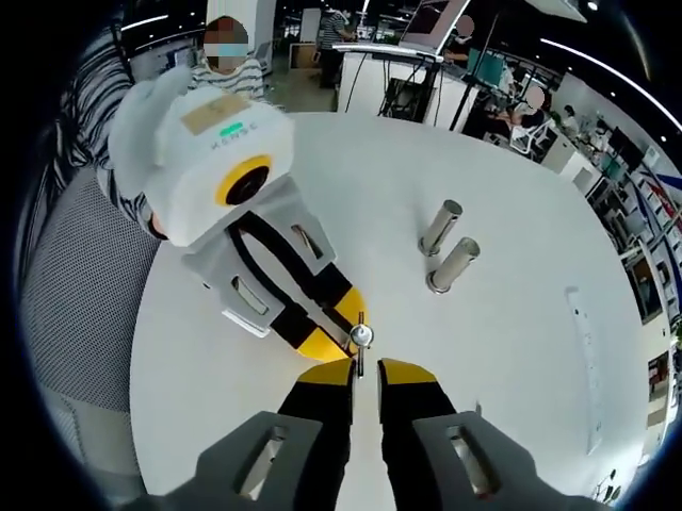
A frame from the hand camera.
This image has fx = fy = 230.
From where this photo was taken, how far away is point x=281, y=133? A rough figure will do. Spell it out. seven centimetres
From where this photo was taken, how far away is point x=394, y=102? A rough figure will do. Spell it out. two hundred nine centimetres
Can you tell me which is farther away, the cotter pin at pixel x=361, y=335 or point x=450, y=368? point x=450, y=368
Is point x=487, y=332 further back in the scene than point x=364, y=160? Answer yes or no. no
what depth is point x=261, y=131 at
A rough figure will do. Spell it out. six centimetres
